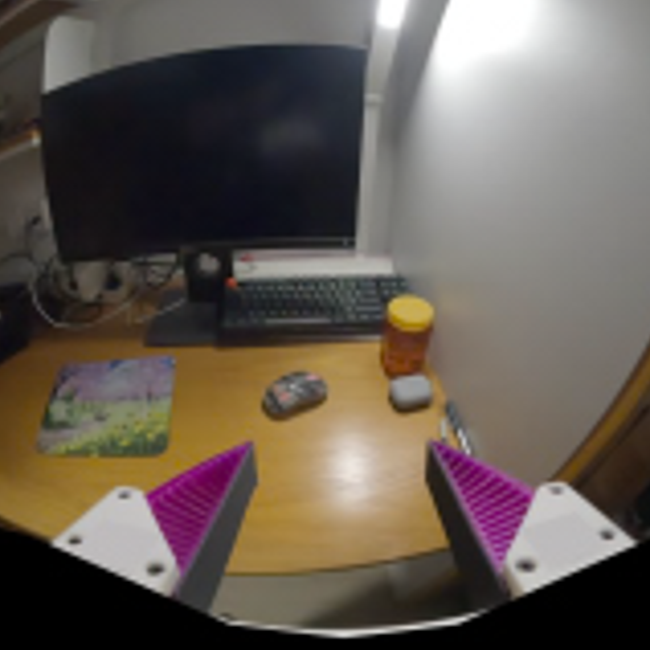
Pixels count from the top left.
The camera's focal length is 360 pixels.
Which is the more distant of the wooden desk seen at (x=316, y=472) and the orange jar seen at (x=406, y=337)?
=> orange jar
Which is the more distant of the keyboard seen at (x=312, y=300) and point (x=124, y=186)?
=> keyboard seen at (x=312, y=300)
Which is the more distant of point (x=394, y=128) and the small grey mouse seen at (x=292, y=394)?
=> point (x=394, y=128)
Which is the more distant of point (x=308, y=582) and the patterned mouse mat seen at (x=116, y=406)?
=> point (x=308, y=582)
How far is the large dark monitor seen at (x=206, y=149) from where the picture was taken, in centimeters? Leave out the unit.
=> 47.1
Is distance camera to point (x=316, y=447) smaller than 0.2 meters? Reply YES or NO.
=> NO
